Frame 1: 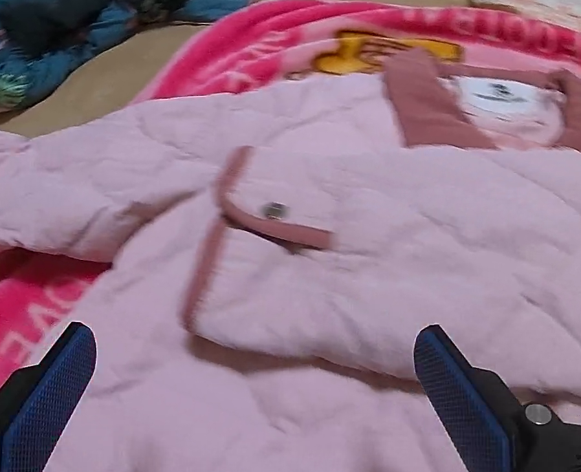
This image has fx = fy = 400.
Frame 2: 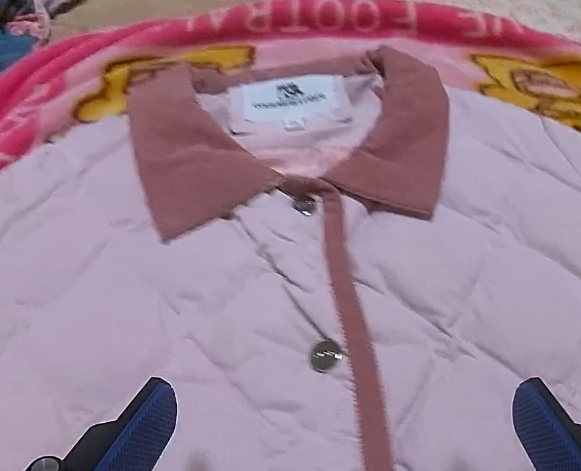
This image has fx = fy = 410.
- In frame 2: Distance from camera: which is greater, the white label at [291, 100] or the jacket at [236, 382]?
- the white label
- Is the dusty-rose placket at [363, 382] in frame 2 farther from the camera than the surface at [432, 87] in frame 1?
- no
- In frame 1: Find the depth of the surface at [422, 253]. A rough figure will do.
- 207 millimeters
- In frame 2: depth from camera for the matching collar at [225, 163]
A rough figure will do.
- 246 millimeters
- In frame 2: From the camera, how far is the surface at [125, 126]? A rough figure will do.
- 283 millimeters
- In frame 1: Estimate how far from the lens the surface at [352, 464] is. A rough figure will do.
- 166 millimeters
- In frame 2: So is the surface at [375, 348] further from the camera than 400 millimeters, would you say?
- no
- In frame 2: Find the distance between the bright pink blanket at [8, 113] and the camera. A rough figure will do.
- 374 millimeters
